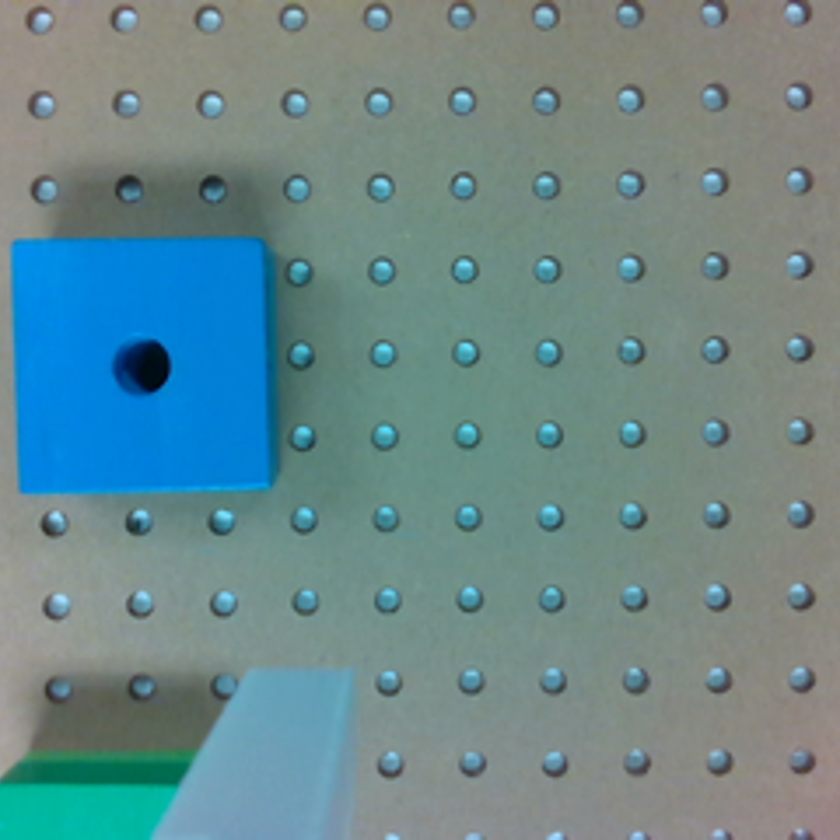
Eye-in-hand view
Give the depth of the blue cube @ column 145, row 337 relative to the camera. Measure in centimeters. 29.8 cm
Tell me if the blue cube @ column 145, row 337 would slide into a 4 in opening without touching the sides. Yes
